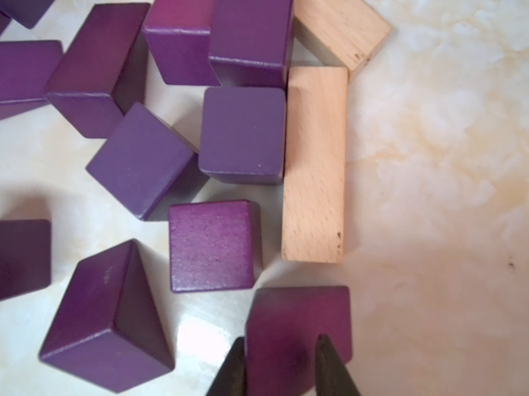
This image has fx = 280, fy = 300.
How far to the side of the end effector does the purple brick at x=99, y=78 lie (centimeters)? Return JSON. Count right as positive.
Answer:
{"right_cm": -7.5}
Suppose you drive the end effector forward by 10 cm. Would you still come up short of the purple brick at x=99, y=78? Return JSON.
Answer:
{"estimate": false}
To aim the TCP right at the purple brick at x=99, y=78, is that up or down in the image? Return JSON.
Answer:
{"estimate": "up"}
